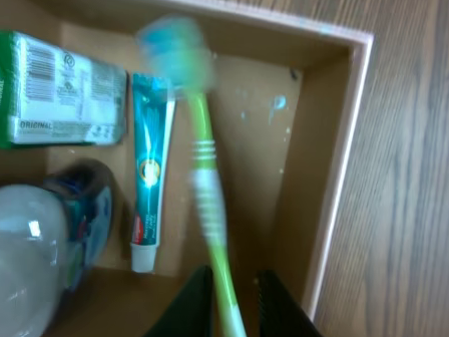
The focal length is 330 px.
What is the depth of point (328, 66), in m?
0.195
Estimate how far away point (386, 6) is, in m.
0.253
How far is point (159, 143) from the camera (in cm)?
24.4
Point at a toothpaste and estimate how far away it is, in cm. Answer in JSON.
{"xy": [153, 100], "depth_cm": 24.0}
